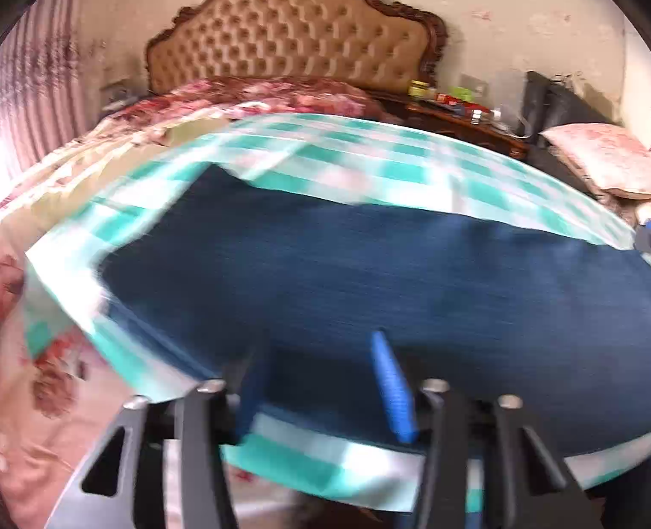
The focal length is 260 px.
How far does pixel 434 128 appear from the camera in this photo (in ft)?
3.12

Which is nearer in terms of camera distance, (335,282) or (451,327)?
(451,327)

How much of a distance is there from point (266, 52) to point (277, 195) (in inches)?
64.28

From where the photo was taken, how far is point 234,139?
397 mm

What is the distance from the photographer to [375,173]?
0.31 meters

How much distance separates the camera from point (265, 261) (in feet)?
0.55

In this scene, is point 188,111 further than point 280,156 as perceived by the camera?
Yes

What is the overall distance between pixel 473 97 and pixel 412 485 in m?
1.66

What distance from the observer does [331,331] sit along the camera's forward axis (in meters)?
0.14

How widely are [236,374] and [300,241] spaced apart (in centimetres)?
11.6

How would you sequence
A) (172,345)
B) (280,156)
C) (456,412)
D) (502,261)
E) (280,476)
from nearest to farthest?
1. (456,412)
2. (280,476)
3. (172,345)
4. (502,261)
5. (280,156)

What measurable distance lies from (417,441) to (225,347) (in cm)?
10.2

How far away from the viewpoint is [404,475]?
9.0 cm

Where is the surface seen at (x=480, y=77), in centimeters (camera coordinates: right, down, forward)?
(86.3, -104.8, 101.0)

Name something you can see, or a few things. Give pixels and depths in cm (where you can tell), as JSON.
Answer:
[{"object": "counter", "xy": [367, 161], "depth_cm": 34.2}, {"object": "jeans", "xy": [367, 289], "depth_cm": 15.6}, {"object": "floral bed", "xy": [47, 396]}]

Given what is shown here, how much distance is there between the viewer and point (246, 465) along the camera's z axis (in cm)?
9.4

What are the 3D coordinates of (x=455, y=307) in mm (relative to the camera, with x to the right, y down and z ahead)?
(79, 26, 146)

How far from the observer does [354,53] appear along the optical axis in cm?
110.8
